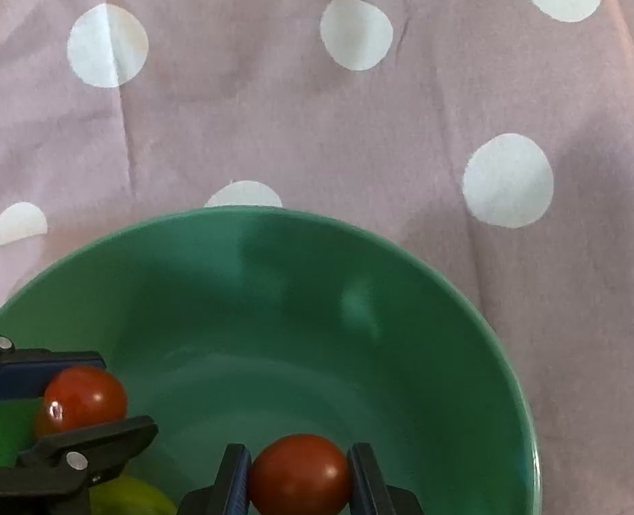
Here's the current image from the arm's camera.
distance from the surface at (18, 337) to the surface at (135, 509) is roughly 89mm
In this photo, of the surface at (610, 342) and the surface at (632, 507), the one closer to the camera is the surface at (632, 507).
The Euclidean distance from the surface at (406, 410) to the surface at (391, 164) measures 200mm.
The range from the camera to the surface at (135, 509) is 125mm.
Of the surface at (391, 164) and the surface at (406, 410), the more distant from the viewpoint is the surface at (391, 164).
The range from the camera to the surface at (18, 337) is 145mm.
